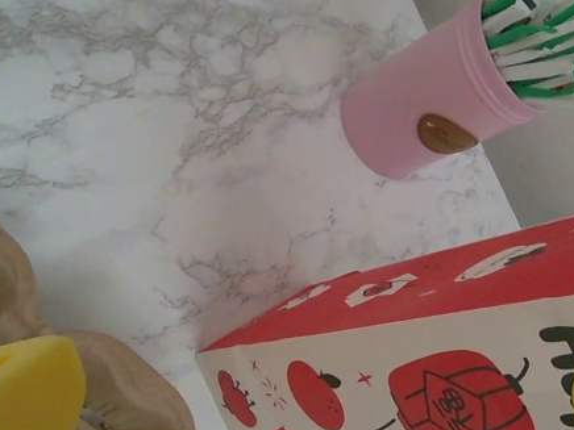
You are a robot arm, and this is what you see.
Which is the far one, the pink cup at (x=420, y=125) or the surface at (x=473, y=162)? Depth comparison of the pink cup at (x=420, y=125) and the surface at (x=473, y=162): the farther is the surface at (x=473, y=162).
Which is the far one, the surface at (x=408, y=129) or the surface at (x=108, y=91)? Depth comparison of the surface at (x=408, y=129) and the surface at (x=108, y=91): the farther is the surface at (x=408, y=129).
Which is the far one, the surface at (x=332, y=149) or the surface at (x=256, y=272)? Depth comparison of the surface at (x=332, y=149) and the surface at (x=256, y=272): the farther is the surface at (x=332, y=149).
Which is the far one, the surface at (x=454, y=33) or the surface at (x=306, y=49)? Depth comparison of the surface at (x=454, y=33) and the surface at (x=306, y=49): the farther is the surface at (x=306, y=49).
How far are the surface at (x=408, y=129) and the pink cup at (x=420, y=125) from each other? The vector from the surface at (x=408, y=129) to the pink cup at (x=420, y=125) has a length of 1.3 centimetres.
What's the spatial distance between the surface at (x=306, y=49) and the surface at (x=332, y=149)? As the crow flies, the surface at (x=306, y=49) to the surface at (x=332, y=149) is 9.9 centimetres.
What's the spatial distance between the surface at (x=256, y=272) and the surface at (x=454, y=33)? Between the surface at (x=256, y=272) and the surface at (x=454, y=33), the distance is 23.2 centimetres.
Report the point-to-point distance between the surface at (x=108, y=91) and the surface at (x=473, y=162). The vector from the surface at (x=108, y=91) to the surface at (x=473, y=162) has a length of 40.6 centimetres.
